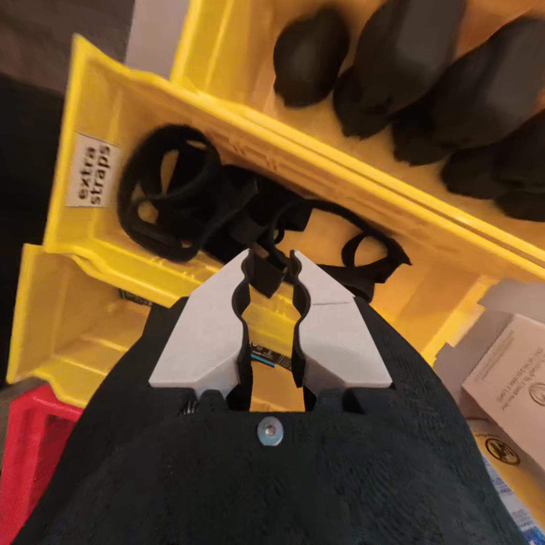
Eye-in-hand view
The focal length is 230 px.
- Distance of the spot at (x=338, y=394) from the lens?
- 6.1 cm
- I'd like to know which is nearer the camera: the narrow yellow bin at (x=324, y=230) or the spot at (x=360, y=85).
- the spot at (x=360, y=85)
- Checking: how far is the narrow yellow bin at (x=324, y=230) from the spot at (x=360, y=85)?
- 10.6 cm
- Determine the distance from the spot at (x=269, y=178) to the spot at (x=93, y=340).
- 20.7 cm
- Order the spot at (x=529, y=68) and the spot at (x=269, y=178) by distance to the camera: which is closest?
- the spot at (x=529, y=68)
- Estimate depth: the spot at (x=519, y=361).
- 22.2 cm
